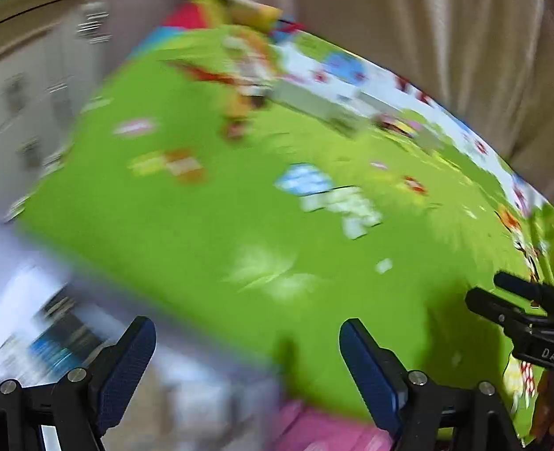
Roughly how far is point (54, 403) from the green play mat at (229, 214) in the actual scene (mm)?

approx. 161 mm

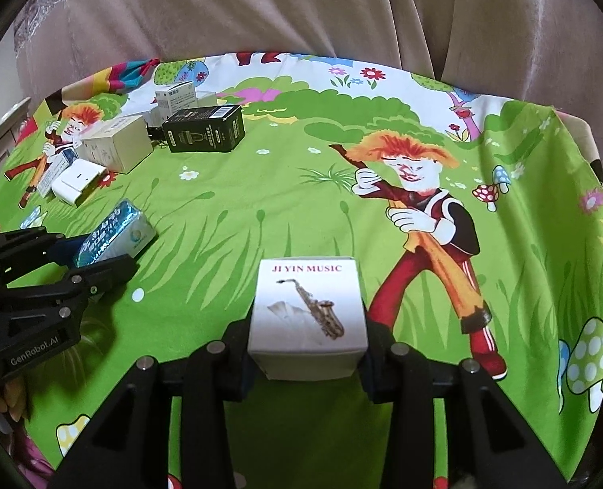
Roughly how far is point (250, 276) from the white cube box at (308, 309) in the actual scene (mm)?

approx. 65 mm

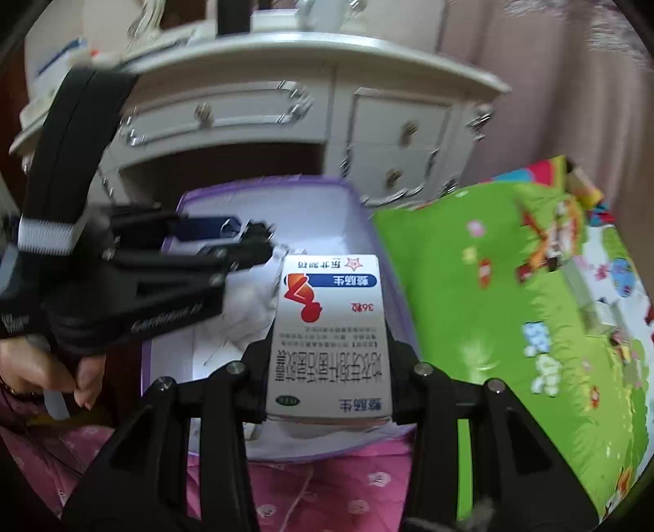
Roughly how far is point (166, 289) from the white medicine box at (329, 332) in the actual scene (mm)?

approx. 68 mm

